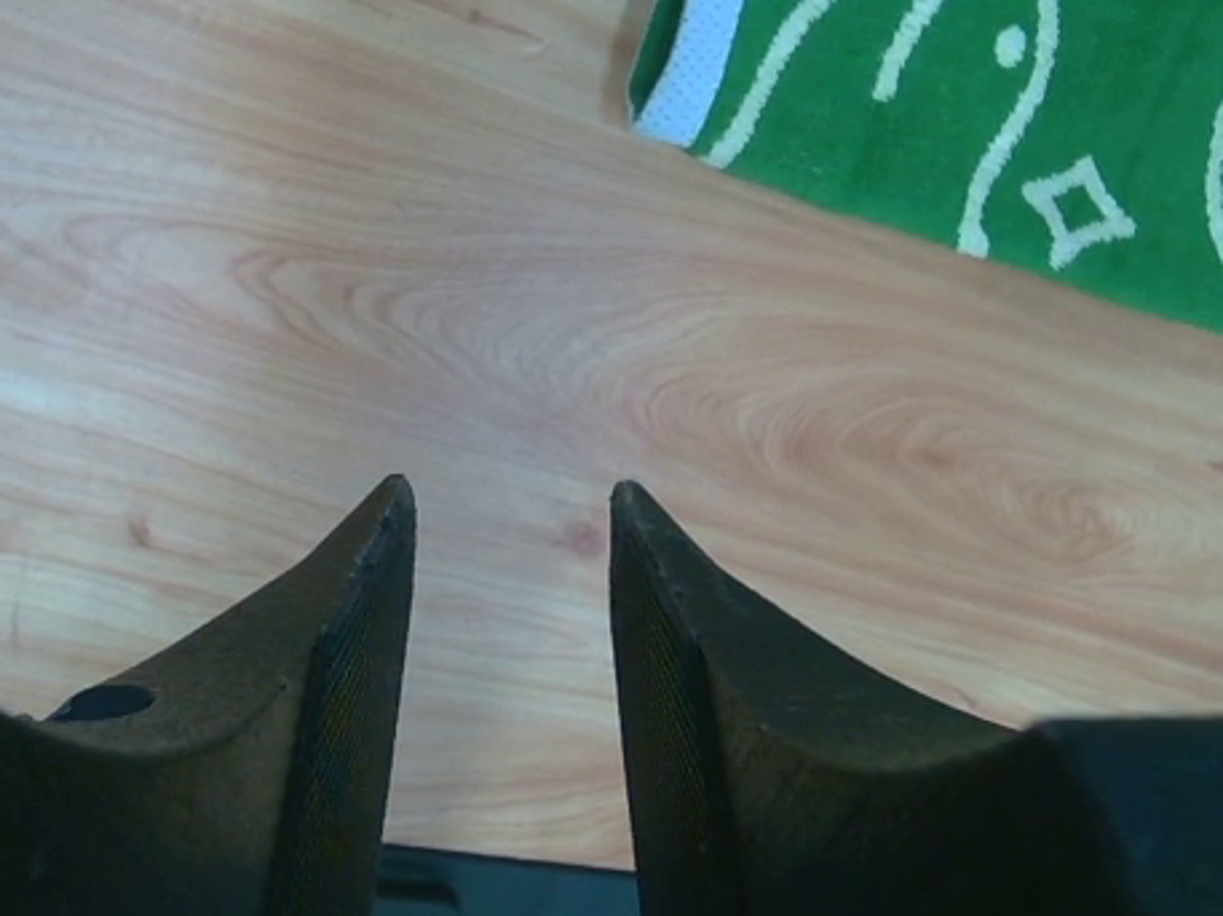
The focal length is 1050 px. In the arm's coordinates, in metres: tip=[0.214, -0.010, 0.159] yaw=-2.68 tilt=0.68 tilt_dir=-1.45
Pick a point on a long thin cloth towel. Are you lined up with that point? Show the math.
Long thin cloth towel: at (937, 22)
Going straight down, the gripper lands at: (373, 315)
Offset right in the picture ~ 0.165 m
Offset up in the picture ~ 0.083 m
Picture right, in the arm's axes = (cos(yaw), sin(yaw)) = (cos(-2.68), sin(-2.68)) = (-0.895, -0.445)
Picture up, in the arm's axes = (-sin(yaw), cos(yaw)) = (0.445, -0.895)
Move = offset right * picture right + offset up * picture up = 0.165 * (-0.895, -0.445) + 0.083 * (0.445, -0.895) = (-0.111, -0.148) m
New position = tip + move = (0.214, -0.010) + (-0.111, -0.148) = (0.103, -0.158) m
Distance to move = sqrt((-0.111)**2 + (-0.148)**2) = 0.185 m
Lined up (within 0.02 m)? 0.185 >= 0.02, so no
